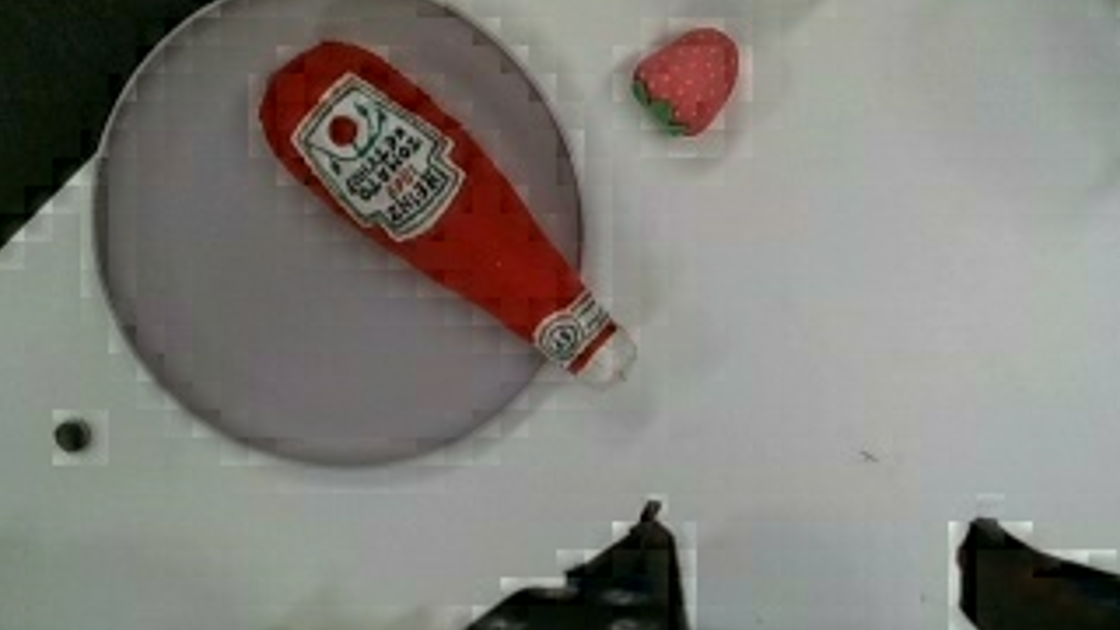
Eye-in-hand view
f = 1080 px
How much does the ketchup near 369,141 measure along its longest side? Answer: 21.1 cm
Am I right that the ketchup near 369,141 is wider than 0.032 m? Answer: yep
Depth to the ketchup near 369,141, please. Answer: 49.2 cm
